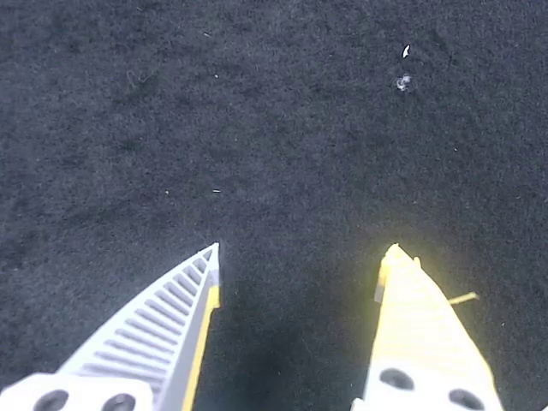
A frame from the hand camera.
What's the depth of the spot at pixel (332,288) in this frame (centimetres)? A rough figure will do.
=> The depth is 17 centimetres.
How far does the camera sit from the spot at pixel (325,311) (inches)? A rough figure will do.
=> It's about 7 inches away.
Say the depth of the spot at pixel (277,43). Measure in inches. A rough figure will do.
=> 7 inches from the camera.
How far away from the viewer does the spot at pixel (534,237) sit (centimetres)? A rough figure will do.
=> Its depth is about 21 centimetres.
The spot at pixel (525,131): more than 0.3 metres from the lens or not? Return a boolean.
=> False
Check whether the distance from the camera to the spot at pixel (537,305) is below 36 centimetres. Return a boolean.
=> True
